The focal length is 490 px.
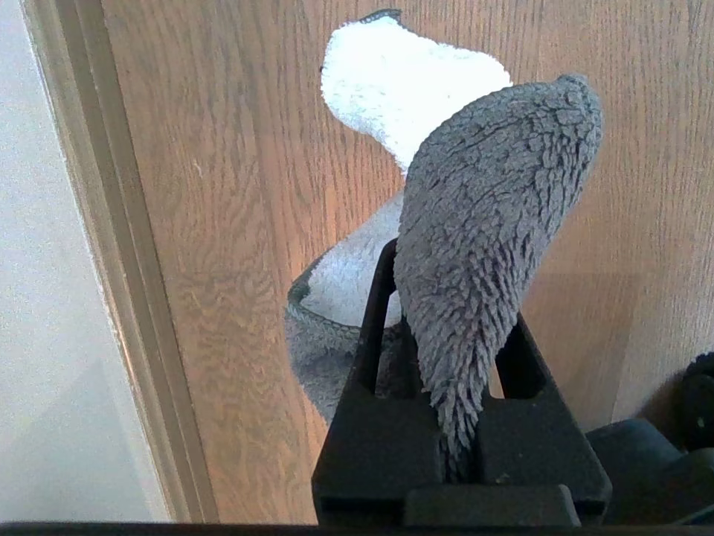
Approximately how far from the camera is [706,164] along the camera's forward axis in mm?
424

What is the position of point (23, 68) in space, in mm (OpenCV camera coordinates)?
(-230, -138, 353)

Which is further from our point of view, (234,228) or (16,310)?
(234,228)

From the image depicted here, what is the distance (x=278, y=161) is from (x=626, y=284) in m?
0.367

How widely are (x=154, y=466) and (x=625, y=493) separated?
457 mm

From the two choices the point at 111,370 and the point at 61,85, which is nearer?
the point at 61,85

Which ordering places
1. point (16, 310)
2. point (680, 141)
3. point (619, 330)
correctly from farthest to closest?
point (619, 330) → point (680, 141) → point (16, 310)

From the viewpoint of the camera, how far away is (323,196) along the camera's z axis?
46.7 cm

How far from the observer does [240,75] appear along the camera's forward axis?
430 mm

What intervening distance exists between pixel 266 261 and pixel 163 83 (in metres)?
0.184

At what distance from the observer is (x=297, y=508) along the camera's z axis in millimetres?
639

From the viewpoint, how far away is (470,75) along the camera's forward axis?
188 mm

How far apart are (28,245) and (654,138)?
515 mm

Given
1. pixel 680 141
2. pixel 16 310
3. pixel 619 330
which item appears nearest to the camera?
pixel 16 310

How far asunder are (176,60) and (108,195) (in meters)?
0.129

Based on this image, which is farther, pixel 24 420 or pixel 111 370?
pixel 111 370

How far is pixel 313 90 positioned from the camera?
0.429 m

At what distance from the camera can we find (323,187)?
0.463m

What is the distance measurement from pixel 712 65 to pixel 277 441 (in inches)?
23.23

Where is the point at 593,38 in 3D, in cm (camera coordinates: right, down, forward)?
(19.8, -19.3, 39.4)

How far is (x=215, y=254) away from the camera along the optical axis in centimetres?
49.9

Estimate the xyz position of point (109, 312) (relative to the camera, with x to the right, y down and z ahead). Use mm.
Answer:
(-223, 40, 452)

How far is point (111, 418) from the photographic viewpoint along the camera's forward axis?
18.14 inches
